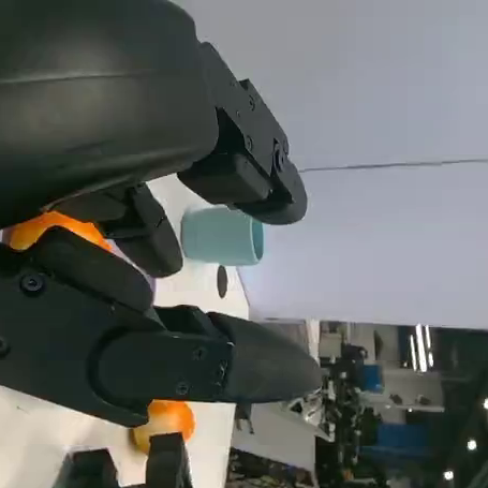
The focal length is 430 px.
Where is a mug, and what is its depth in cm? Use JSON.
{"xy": [221, 236], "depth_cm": 53.2}
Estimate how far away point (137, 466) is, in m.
0.424
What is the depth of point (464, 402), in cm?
409.6
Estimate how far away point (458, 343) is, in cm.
412.9
